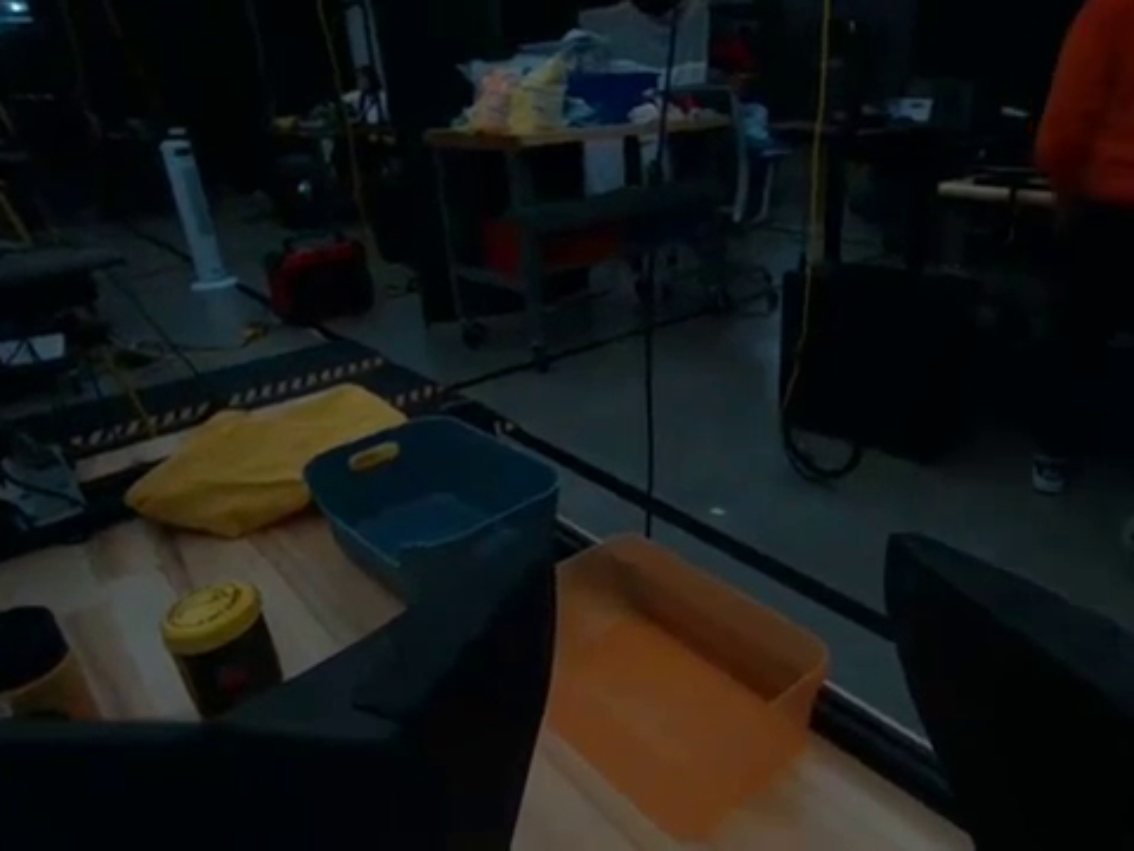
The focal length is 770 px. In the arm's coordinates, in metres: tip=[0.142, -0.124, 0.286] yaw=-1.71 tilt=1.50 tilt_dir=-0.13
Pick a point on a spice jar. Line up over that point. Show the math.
Spice jar: at (216, 634)
Spot straight below the gripper: below the picture
Offset right in the picture ≈ -0.259 m
Offset up in the picture ≈ 0.233 m
Picture right, in the arm's axes = (cos(yaw), sin(yaw)) = (cos(-1.71), sin(-1.71)) = (-0.139, -0.990)
Picture up, in the arm's axes = (-sin(yaw), cos(yaw)) = (0.990, -0.139)
Move = offset right × picture right + offset up × picture up = -0.259 × (-0.139, -0.990) + 0.233 × (0.990, -0.139) = (0.267, 0.224) m
New position = tip + move = (0.142, -0.124) + (0.267, 0.224) = (0.409, 0.100) m
Length of the move = √(0.267² + 0.224²) = 0.349 m
Lined up already (within 0.02 m)? 0.349 ≥ 0.02, so no
